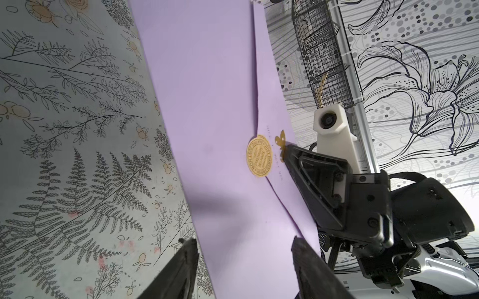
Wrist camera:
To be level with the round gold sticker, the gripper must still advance 46 millimetres.
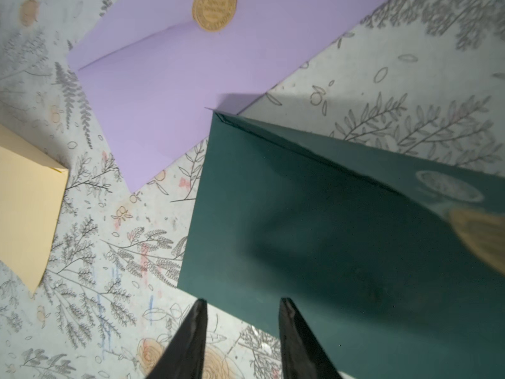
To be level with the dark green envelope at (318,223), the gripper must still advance 30 millimetres.
